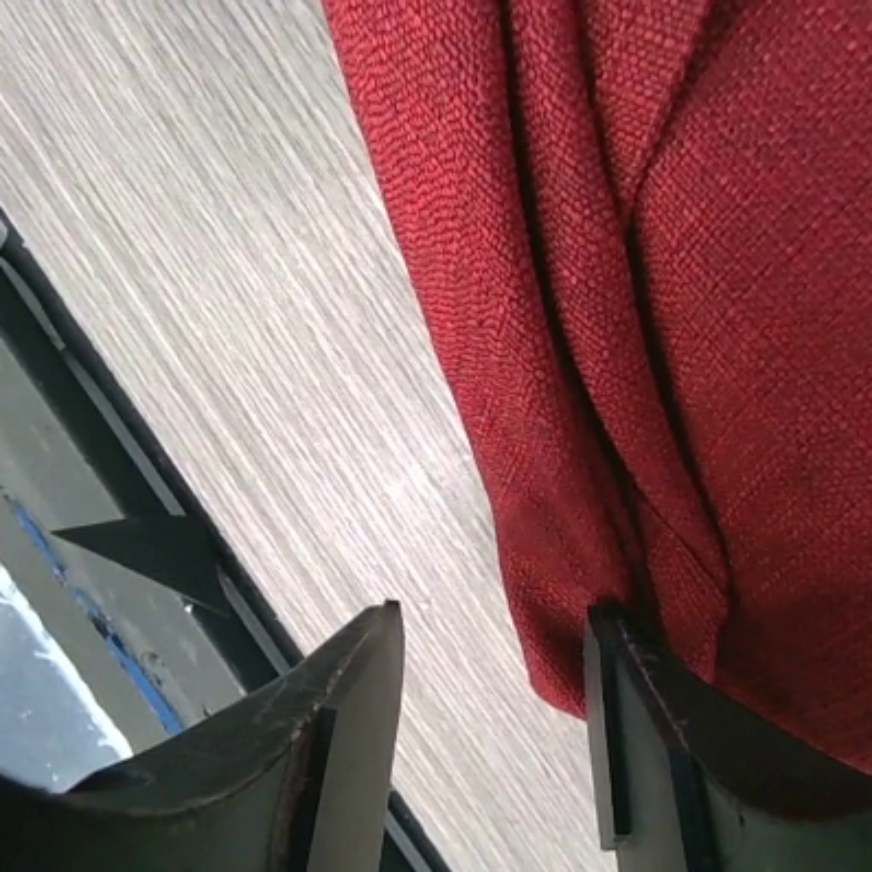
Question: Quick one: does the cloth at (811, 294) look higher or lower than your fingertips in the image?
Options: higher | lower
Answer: higher

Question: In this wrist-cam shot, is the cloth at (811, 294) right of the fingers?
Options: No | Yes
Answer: Yes

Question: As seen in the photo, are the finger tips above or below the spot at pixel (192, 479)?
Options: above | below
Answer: below

